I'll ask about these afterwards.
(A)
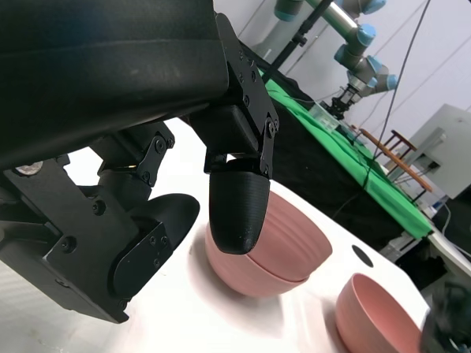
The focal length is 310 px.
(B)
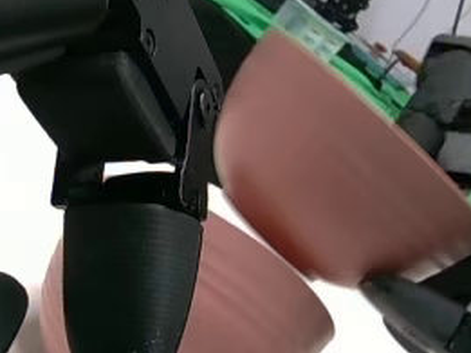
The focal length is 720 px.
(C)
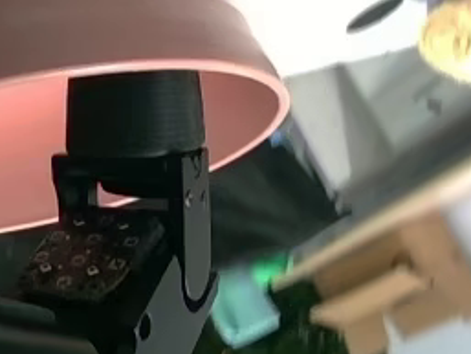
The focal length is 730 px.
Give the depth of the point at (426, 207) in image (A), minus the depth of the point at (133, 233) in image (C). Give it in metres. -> 1.51
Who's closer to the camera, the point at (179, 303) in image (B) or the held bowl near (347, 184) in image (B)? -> point at (179, 303) in image (B)
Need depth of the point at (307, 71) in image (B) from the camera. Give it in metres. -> 0.25
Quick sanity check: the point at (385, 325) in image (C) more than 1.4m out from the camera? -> Yes
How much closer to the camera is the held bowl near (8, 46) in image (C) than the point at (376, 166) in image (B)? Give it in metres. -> 0.14
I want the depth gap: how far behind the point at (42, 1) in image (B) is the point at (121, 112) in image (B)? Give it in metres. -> 0.04
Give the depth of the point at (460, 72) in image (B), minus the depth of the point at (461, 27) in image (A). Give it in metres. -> -1.67
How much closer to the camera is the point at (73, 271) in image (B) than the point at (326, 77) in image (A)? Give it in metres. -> 1.93
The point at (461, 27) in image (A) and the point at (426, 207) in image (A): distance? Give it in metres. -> 1.21
